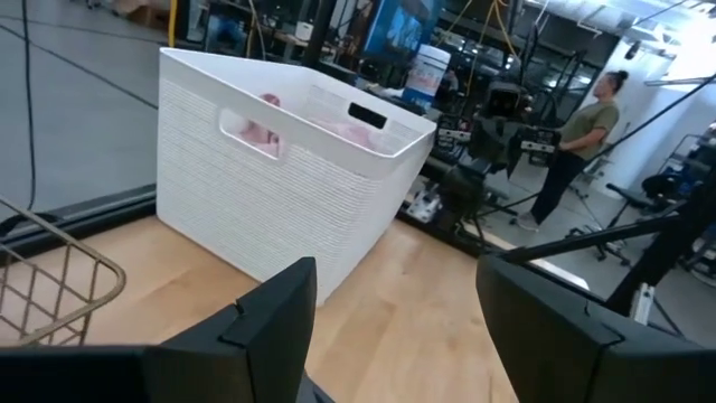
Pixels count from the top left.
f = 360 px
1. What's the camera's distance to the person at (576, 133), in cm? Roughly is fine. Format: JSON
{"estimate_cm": 354}
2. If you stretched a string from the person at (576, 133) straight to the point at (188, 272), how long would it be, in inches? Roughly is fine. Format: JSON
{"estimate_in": 156}
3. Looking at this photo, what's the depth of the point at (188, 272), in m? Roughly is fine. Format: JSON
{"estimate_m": 0.42}
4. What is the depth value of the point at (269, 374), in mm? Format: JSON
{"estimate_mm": 69}
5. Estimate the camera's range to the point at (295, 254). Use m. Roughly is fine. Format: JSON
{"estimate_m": 0.41}
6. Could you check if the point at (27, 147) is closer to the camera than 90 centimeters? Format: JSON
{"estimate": false}
